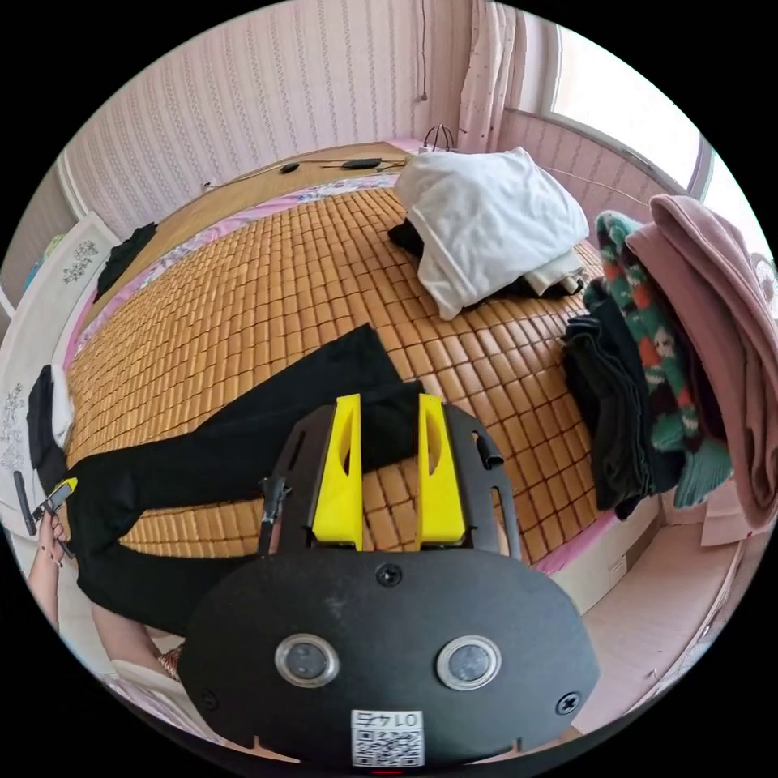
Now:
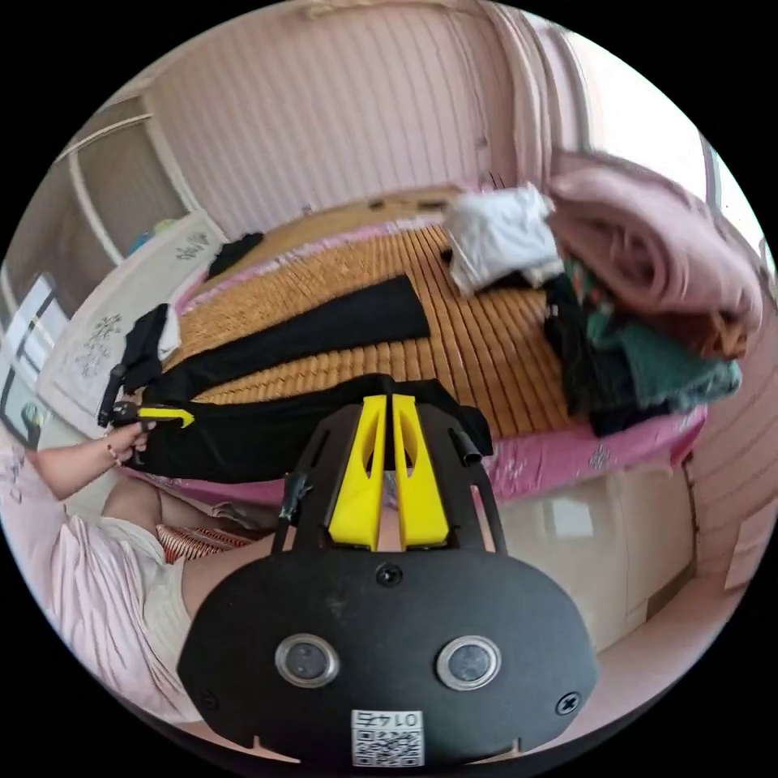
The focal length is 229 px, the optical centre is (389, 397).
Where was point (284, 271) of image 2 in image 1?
[167, 279]
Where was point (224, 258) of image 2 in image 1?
[113, 265]
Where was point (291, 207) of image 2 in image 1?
[188, 186]
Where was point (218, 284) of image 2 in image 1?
[104, 306]
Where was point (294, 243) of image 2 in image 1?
[186, 233]
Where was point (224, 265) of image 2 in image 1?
[112, 277]
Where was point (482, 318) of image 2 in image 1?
[482, 363]
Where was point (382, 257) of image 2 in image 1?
[300, 242]
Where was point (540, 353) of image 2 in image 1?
[564, 419]
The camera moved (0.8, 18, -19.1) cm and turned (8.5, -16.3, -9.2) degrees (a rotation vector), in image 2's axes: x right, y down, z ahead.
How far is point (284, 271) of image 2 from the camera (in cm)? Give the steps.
Same point in image 1: (167, 279)
Lens distortion: too large to triangulate
Estimated depth ≈ 80.8 cm
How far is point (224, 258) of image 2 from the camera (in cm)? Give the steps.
Same point in image 1: (113, 265)
Lens distortion: too large to triangulate
Estimated depth ≈ 121.0 cm
